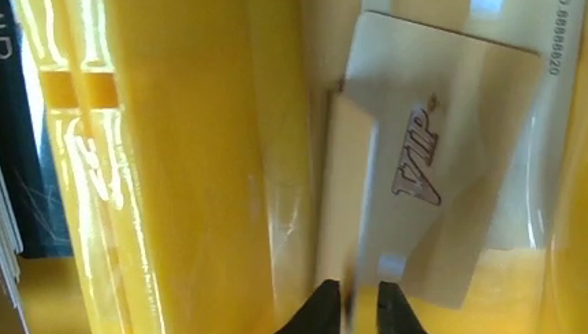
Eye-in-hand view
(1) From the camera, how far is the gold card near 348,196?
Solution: Depth: 16.9 centimetres.
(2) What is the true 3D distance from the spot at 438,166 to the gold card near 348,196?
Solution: Roughly 2.9 centimetres in a straight line.
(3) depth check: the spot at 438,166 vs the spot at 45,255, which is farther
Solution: The spot at 45,255, by depth.
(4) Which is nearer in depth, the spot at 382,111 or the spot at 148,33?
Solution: That's the spot at 148,33.
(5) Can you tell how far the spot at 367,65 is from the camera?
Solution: Its depth is about 17.1 centimetres.
